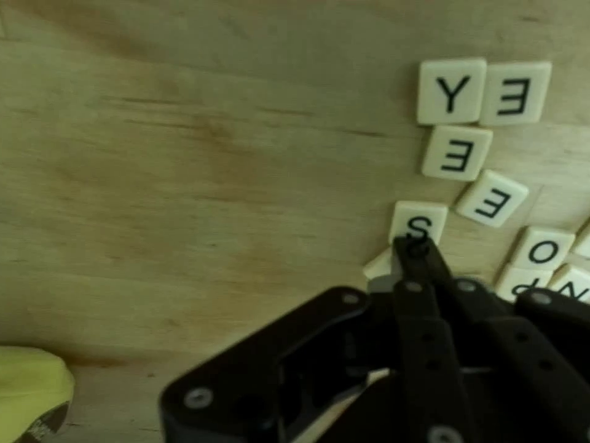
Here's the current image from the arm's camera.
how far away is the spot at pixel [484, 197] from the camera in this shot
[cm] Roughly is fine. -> The spot at pixel [484, 197] sits about 15 centimeters away.
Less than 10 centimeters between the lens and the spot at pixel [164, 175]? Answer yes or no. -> no
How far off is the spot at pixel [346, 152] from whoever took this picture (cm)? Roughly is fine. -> 15 centimeters from the camera.
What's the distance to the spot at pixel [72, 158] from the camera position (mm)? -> 157 millimeters or so.
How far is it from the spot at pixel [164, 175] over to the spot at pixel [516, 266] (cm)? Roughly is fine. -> 14 centimeters
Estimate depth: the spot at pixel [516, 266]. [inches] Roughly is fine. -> About 7 inches from the camera.
